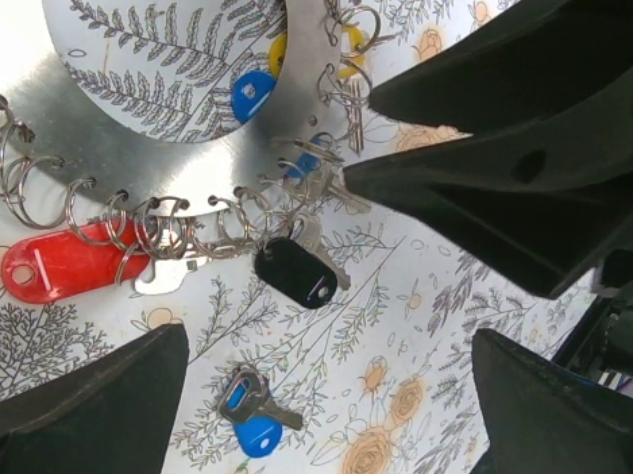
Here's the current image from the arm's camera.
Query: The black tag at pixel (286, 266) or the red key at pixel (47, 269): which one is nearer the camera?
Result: red key
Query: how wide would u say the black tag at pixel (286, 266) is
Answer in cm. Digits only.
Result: 2.1
